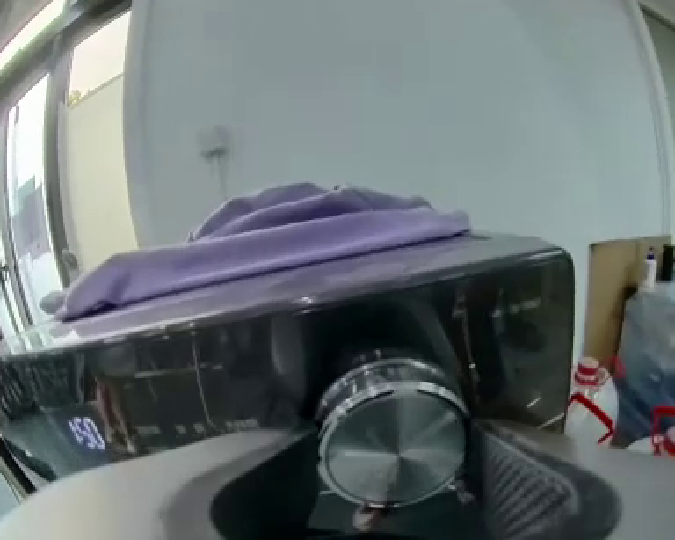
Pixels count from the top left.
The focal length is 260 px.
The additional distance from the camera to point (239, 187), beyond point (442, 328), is 29.6 inches.
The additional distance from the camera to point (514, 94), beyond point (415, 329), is 23.7 inches.
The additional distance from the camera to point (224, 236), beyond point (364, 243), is 1.3 inches.
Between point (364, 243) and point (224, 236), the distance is 5.1 inches.
